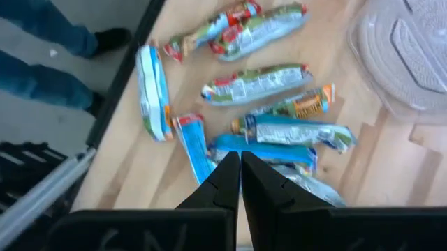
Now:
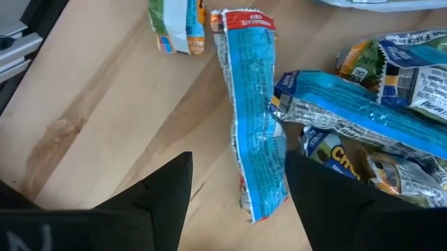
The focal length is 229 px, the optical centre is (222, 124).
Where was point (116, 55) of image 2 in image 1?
[132, 149]
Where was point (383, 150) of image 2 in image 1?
[271, 163]
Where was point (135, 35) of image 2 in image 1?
[140, 137]
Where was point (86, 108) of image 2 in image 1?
[121, 179]
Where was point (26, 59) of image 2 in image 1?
[88, 162]
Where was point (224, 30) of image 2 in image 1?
[179, 126]
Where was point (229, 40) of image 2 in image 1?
[182, 130]
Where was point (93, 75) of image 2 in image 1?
[122, 161]
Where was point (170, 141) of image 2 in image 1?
[167, 186]
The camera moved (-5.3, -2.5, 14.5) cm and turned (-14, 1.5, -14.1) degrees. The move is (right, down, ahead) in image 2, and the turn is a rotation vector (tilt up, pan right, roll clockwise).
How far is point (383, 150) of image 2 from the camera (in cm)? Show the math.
Same point in image 1: (271, 163)
Lens distortion: small
Without the rotation = (271, 163) rotated by (14, -1.5, 14.1) degrees = (260, 117)
Shift in x = 260 - 383 = -123 px
Pixels from centre = 260 - 222 = 38 px
Depth = (focal length * move right - pixels from centre * move ahead) / shift = (229 * (-5.3) - 38 * 14.5) / (-123) = (-1213.7 - 551) / (-123) = -1764.7 / (-123) = 14.3 cm
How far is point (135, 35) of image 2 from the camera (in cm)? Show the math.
Same point in image 1: (140, 137)
Lens distortion: small
Without the rotation = (140, 137) rotated by (14, -1.5, 14.1) degrees = (137, 59)
Shift in y = 59 - 35 = 24 px
Pixels from centre = 59 - 124 = -65 px
Depth = (focal length * move down - pixels from centre * move ahead) / shift = (229 * (-2.5) - (-65) * 14.5) / 24 = (-572.5 - (-942.5)) / 24 = 370 / 24 = 15.4 cm
